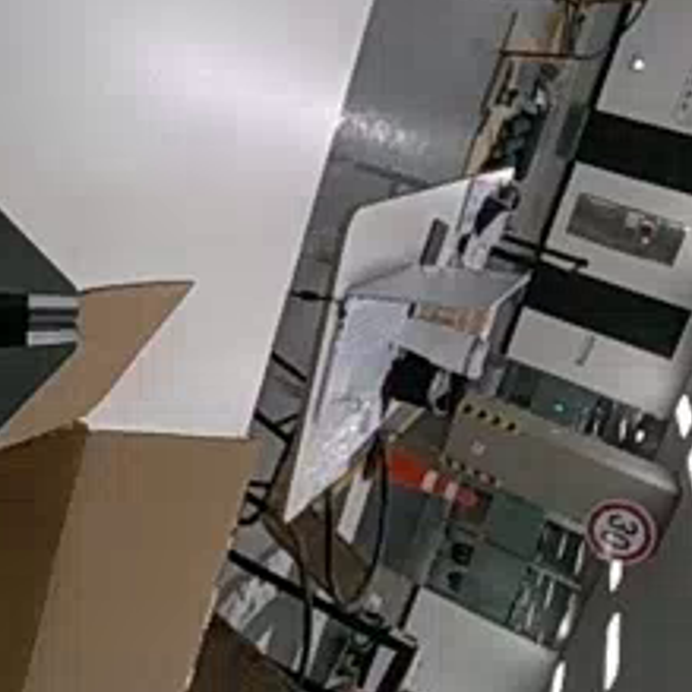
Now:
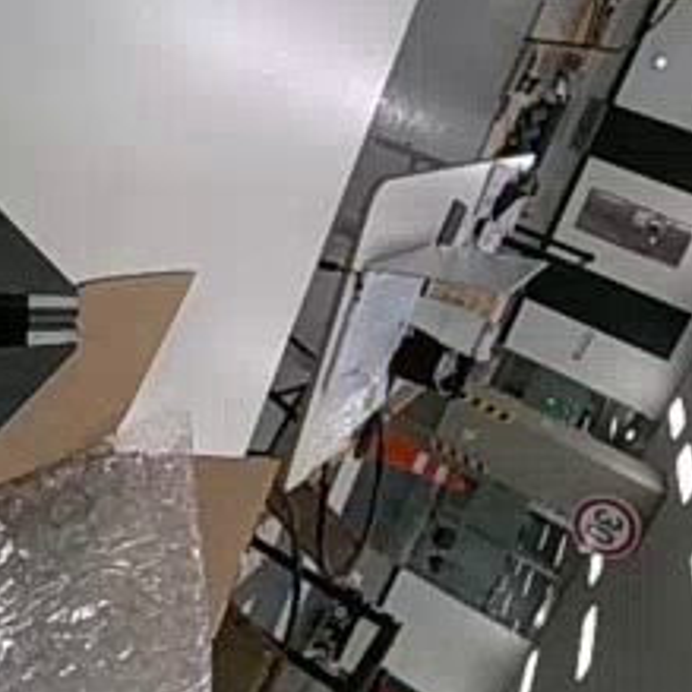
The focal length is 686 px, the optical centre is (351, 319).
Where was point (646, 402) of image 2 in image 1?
[653, 403]
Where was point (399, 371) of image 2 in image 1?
[393, 393]
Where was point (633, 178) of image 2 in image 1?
[622, 181]
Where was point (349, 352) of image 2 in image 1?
[338, 378]
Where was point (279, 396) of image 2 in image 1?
[275, 425]
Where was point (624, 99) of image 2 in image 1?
[605, 104]
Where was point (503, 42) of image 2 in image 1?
[480, 57]
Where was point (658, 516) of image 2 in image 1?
[674, 518]
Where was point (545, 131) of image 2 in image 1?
[528, 140]
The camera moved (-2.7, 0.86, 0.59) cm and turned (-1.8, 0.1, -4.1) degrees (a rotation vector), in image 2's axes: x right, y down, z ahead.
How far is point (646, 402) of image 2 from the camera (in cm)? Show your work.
Match in image 1: (653, 403)
Lens distortion: small
With the camera's turn undone = (653, 403) rotated by (1.8, -0.1, 4.1) degrees = (644, 402)
Shift in x = 644 − 646 = -2 px, too small to triangulate
Estimated depth ≈ 1030.5 cm
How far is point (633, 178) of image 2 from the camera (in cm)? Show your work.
Match in image 1: (622, 181)
Lens distortion: small
With the camera's turn undone = (622, 181) rotated by (1.8, -0.1, 4.1) degrees = (632, 178)
Shift in x = 632 − 633 = -1 px, too small to triangulate
Estimated depth ≈ 992.5 cm
